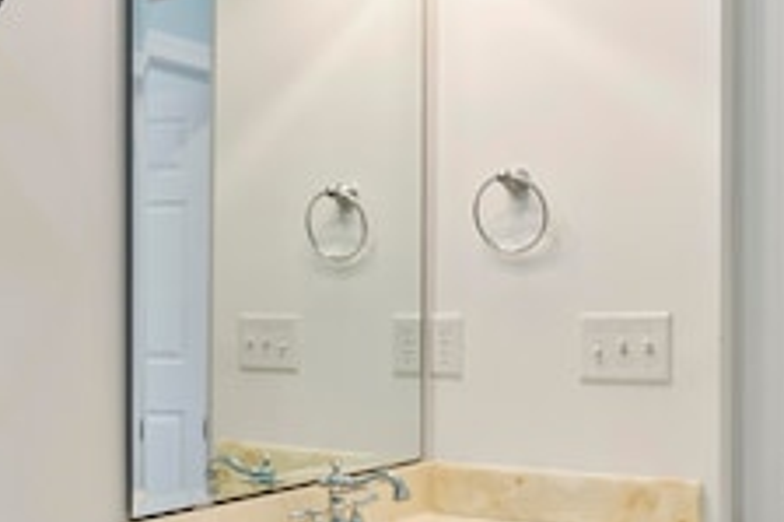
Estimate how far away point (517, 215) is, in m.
1.964
